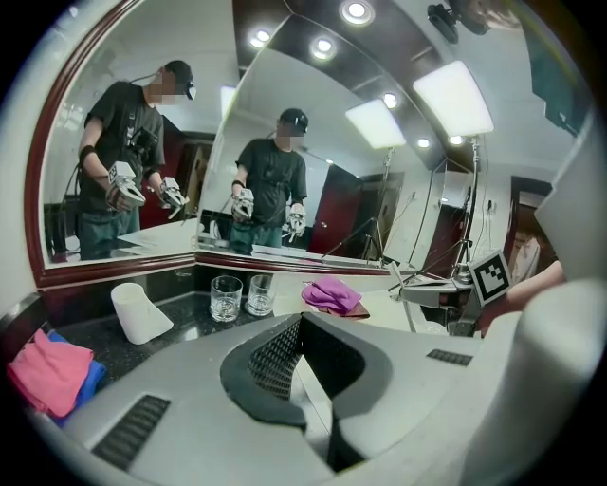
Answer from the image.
<question>What's the distance from my viewpoint to the point at x=249, y=320?
(A) 0.160m (B) 0.076m (C) 0.036m (D) 0.335m</question>
<answer>D</answer>
<question>Depth reading at the point at x=355, y=197?
(A) 1.110m (B) 2.159m</question>
<answer>B</answer>
<question>Which one is closer up, the point at x=247, y=116 or the point at x=205, y=288?
(A) the point at x=205, y=288 (B) the point at x=247, y=116</question>
<answer>A</answer>
<question>I'd like to know the distance between the point at x=184, y=283 and the point at x=205, y=288.
(A) 0.031m (B) 0.275m (C) 0.133m (D) 0.064m</question>
<answer>D</answer>
